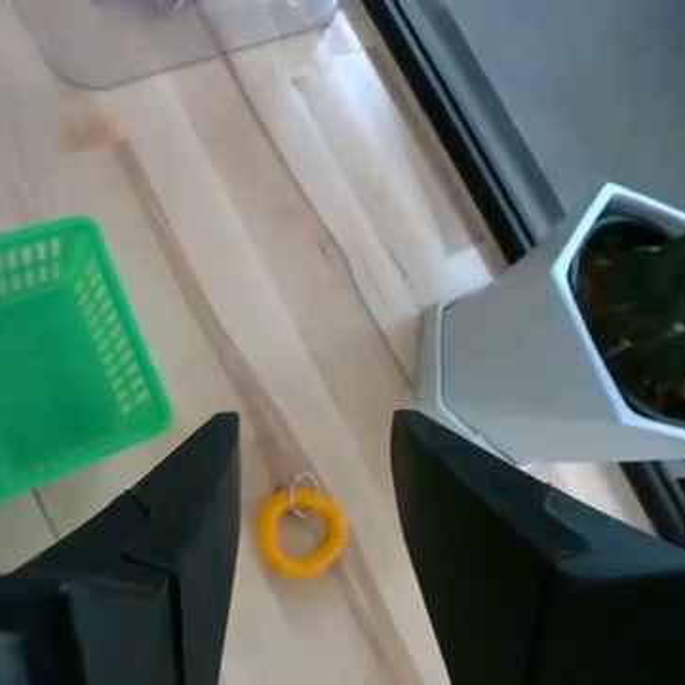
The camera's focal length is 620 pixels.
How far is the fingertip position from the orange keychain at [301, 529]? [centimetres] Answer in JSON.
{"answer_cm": 25.9}
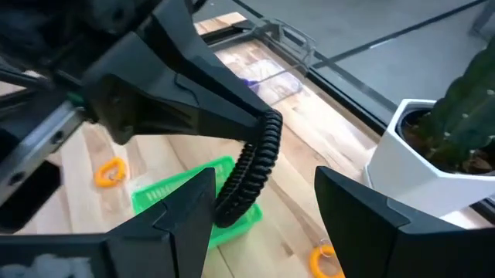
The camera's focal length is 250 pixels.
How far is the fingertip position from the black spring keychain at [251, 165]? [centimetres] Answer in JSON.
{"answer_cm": 1.3}
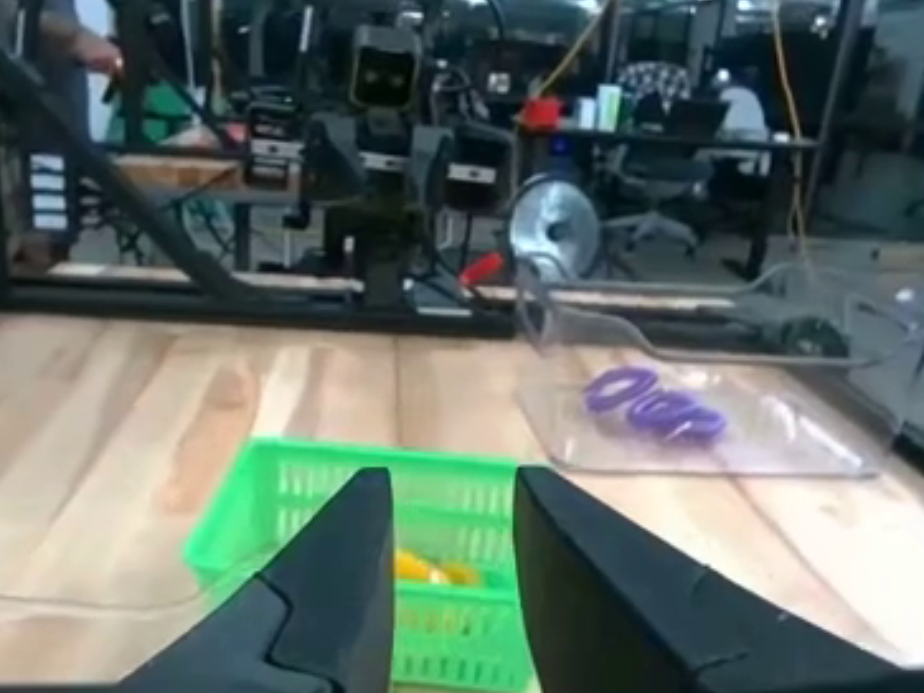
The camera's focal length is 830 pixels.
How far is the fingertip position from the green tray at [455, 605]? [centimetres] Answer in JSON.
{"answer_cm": 20.9}
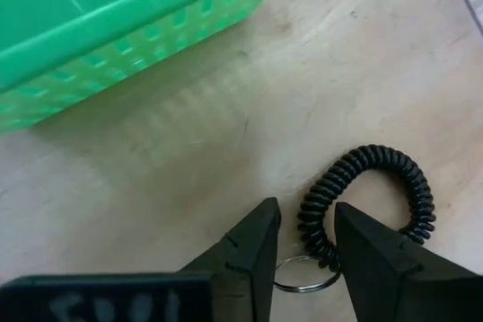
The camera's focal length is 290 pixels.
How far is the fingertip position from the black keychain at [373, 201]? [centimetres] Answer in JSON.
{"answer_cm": 2.6}
